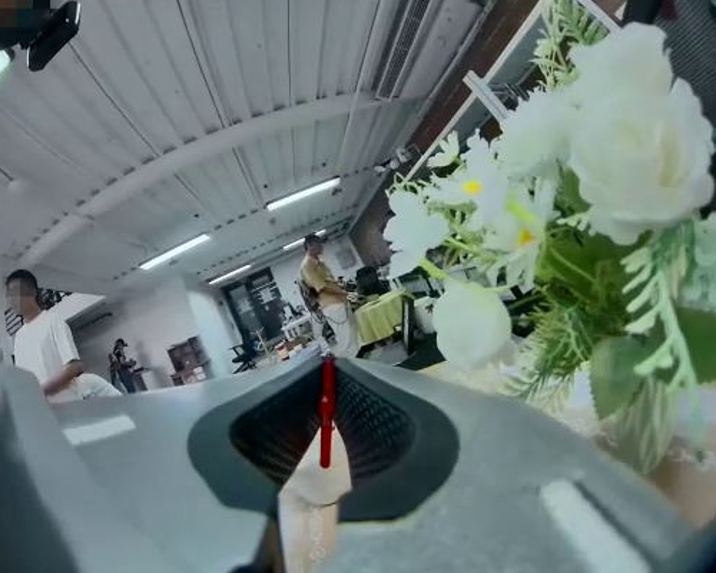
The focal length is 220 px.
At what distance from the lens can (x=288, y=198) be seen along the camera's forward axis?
110.50 inches

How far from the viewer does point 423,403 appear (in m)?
0.08

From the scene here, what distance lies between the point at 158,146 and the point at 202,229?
6.694ft

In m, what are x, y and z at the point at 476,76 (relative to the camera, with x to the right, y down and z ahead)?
(0.961, -1.520, 1.087)

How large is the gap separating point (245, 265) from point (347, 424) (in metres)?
4.97

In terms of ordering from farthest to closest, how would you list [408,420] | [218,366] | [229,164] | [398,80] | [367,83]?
[218,366]
[229,164]
[367,83]
[398,80]
[408,420]

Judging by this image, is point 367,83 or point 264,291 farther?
point 264,291

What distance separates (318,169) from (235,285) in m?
3.15

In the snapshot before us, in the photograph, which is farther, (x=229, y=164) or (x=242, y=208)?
(x=242, y=208)

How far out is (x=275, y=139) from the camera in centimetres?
204.0

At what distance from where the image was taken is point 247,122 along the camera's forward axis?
1.55 m

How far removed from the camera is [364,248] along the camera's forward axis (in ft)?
17.62

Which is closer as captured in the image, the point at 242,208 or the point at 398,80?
the point at 398,80

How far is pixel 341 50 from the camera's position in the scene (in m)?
1.25

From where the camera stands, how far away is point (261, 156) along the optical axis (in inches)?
86.55

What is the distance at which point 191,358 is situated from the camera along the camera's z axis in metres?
3.77

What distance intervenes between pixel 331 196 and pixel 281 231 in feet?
4.44

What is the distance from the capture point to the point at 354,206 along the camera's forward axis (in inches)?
188.81

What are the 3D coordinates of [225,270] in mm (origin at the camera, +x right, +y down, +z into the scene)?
(-2935, -298, 4271)

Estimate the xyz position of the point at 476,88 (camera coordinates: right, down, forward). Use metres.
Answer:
(0.968, -1.458, 1.152)

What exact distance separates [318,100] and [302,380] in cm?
258.9

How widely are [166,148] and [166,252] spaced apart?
5.242ft

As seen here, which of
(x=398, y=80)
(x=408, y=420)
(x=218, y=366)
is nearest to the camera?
(x=408, y=420)
